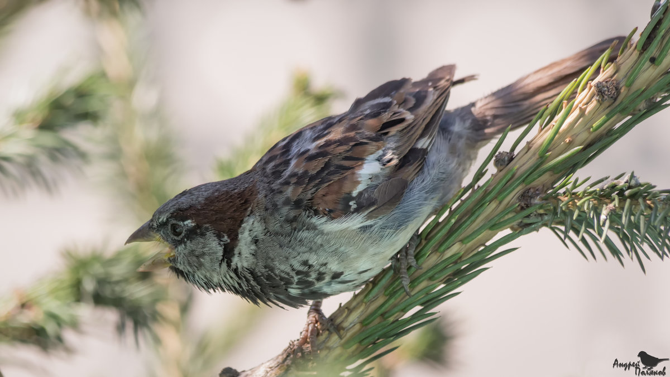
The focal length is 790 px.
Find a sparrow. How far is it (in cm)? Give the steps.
Pixel: (344, 191)
Endpoints: (147, 267), (619, 40)
Size in pixels = √((619 − 147)² + (267 − 40)²) = 524 px
Physical size ≈ 14.4 cm
Depth = focal length × physical size / size in pixels = 790 × 14.4 / 524 = 21.7 cm
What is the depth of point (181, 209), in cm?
21.4
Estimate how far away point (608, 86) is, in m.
0.158
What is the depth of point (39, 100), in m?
0.179
